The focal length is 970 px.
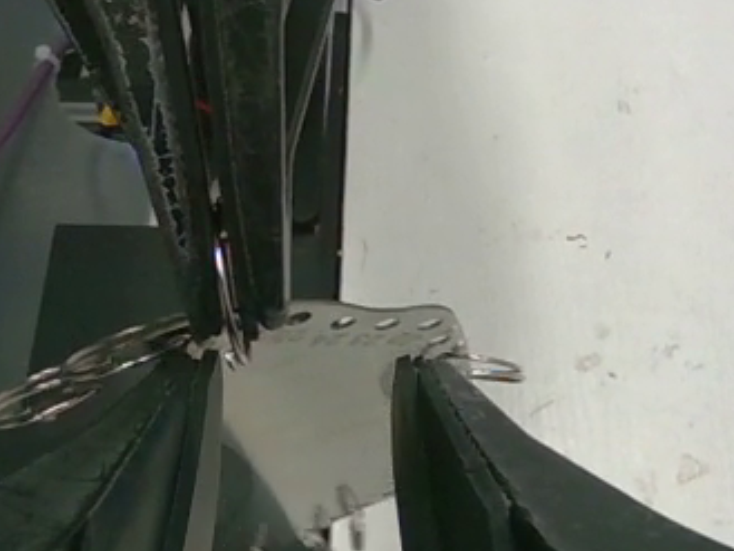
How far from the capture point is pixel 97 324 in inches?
16.64

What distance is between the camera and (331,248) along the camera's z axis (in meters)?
0.45

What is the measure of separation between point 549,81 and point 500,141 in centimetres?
4.6

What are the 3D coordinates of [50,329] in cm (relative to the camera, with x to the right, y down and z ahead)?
(-14.0, 2.4, 42.2)

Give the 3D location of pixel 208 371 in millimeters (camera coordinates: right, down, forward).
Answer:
(-22, 13, 135)

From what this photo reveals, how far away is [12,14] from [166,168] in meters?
0.45

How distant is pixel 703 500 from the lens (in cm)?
39.6

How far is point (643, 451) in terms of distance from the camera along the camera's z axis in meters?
0.41

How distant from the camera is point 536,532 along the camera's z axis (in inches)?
3.12

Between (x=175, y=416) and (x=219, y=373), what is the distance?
28mm

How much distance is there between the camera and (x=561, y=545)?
0.247 feet

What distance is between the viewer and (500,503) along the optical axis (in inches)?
3.45

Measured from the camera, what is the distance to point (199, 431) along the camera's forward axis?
130 millimetres

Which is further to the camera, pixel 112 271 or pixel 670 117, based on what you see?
pixel 670 117

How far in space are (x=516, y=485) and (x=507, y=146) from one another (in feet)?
1.30

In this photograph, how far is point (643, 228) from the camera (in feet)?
1.50

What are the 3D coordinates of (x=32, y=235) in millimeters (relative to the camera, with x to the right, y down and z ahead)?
(-157, -19, 447)

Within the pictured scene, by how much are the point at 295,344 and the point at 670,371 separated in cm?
31.1

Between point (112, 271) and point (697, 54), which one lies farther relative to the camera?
point (697, 54)
